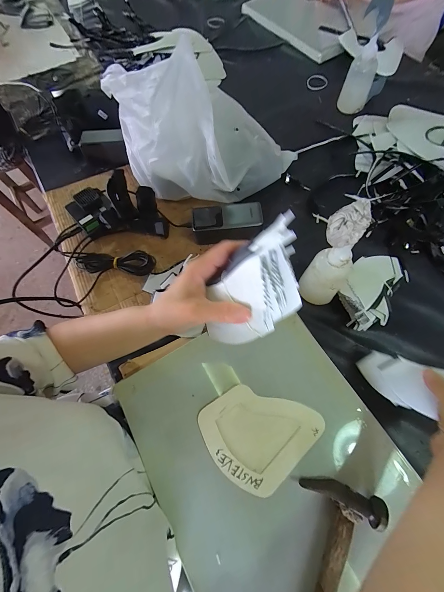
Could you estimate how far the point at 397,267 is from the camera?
39.6 cm

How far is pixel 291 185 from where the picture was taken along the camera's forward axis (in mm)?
542

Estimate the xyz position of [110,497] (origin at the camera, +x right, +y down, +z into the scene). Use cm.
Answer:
(-10.0, 18.0, 21.8)

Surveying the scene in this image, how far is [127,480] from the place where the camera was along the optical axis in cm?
24.2

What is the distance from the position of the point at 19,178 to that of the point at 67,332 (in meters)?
1.38

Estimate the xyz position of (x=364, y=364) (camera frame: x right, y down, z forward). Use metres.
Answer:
(0.211, 0.102, 0.363)

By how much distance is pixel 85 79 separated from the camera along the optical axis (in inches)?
27.57

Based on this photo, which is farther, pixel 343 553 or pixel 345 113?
pixel 345 113

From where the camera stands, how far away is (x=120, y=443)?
0.26 meters

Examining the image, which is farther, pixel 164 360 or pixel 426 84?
pixel 426 84

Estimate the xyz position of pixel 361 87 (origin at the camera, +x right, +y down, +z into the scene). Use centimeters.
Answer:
(32.9, -49.2, 57.6)

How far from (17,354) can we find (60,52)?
38.24 inches

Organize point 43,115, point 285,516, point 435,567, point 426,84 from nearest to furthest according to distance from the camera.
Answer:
1. point 435,567
2. point 285,516
3. point 43,115
4. point 426,84

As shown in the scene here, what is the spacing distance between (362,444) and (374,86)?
80.3 cm

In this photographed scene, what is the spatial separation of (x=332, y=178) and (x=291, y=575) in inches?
25.13

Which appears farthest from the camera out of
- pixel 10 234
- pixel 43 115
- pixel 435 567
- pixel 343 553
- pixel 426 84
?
pixel 10 234

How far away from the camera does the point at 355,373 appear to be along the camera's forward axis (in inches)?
15.12

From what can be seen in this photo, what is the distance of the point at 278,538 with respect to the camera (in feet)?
0.92

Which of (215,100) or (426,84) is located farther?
(426,84)

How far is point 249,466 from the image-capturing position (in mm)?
305

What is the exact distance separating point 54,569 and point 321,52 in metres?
1.10

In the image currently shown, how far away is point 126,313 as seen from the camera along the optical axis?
11.26 inches

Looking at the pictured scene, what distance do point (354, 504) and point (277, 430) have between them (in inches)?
4.08
